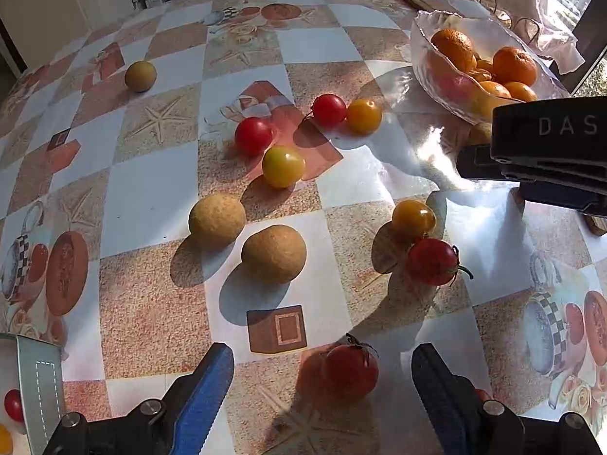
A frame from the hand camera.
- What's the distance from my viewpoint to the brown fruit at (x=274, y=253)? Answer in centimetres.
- 11.7 cm.
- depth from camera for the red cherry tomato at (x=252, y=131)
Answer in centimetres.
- 14.4 cm.
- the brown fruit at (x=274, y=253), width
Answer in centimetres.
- 2.6 cm.
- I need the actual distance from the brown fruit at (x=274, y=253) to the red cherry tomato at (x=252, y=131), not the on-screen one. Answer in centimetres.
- 7.3 cm.
